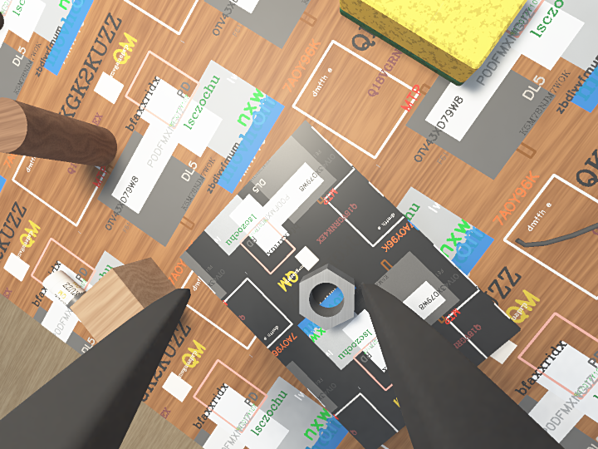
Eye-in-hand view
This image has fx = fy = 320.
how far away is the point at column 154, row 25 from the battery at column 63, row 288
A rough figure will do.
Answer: 24 cm
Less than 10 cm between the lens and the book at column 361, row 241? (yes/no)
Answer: no
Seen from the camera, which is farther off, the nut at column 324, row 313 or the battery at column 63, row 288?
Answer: the battery
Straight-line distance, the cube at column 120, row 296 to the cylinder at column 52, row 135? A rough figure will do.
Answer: 12 cm
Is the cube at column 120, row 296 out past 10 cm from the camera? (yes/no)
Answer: yes
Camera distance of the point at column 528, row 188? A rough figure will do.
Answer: 23 cm
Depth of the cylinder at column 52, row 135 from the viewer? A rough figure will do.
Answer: 21 cm
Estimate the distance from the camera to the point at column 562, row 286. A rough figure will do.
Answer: 23 cm
